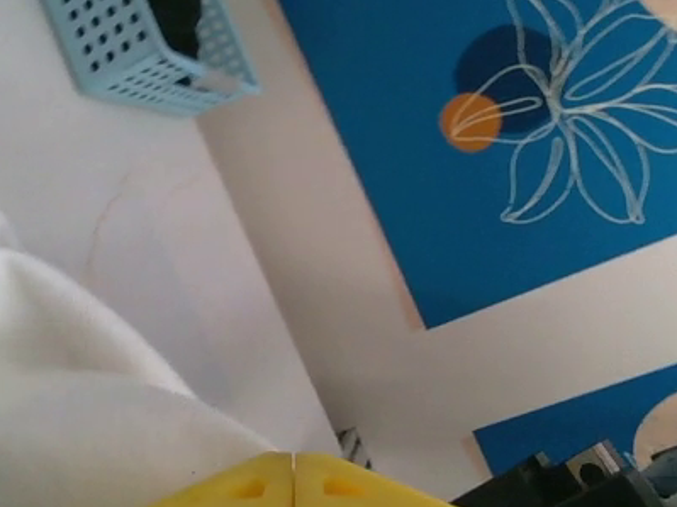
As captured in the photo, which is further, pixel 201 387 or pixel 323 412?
pixel 323 412

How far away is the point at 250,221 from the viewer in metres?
0.759

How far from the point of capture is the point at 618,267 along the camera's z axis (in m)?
0.697

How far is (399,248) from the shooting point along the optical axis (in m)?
0.735

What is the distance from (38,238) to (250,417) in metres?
0.245

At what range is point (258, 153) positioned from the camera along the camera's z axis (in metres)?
0.745

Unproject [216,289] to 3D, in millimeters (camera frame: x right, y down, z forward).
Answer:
(-110, 32, 591)

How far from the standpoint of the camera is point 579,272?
0.705 meters

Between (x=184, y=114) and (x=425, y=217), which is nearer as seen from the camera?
(x=184, y=114)

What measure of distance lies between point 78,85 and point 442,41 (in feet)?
1.228

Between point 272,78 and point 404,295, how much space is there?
28.0 cm

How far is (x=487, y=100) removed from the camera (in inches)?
27.39

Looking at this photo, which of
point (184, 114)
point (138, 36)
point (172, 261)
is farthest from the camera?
point (184, 114)

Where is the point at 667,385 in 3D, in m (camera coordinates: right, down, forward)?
(0.332, 0.134, 0.705)

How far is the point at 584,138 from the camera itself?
0.684 metres

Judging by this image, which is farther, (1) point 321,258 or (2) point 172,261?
(1) point 321,258

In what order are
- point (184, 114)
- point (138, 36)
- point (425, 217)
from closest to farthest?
point (138, 36) → point (184, 114) → point (425, 217)

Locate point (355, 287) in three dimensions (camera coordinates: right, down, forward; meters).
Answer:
(0.017, 0.037, 0.751)

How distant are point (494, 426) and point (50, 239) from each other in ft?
1.739

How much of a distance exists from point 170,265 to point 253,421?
14.9 centimetres

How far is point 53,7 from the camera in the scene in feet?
1.632

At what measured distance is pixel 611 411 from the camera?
72.1cm

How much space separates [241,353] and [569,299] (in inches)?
13.71
